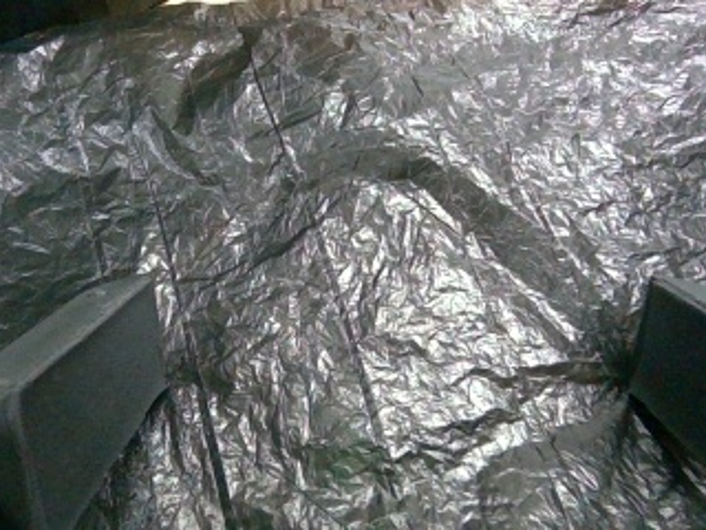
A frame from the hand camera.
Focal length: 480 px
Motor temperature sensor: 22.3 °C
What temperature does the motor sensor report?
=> 22.3 °C
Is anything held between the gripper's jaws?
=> No, nothing appears held
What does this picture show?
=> It shows two dark gripper jaws, set apart, in front of a wrinkled, shiny silver sheet that looks like foil.
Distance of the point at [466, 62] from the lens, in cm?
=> ~15.0 cm
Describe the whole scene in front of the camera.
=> A crinkled, shiny silver sheet that looks like foil fills nearly all of the view, with creases and dark fold lines running across it. Two dark gripper jaws reach in from the lower left and right edges, with an open gap between them. The light glints brightly off parts of the sheet, and a dark area shows in the top left corner.
